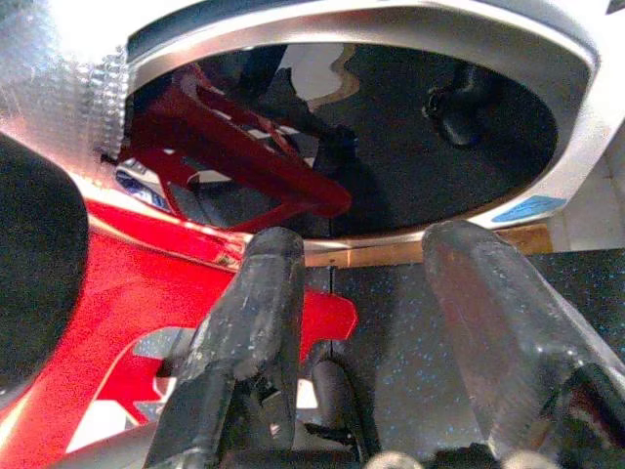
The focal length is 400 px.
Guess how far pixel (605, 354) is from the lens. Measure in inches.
approx. 2.2in
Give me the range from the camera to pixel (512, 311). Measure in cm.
approx. 6.2cm
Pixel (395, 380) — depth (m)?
approx. 0.599m
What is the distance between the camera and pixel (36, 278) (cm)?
approx. 24.7cm
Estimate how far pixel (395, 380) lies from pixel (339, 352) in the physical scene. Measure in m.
approx. 0.107m
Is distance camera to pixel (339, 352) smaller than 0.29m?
no
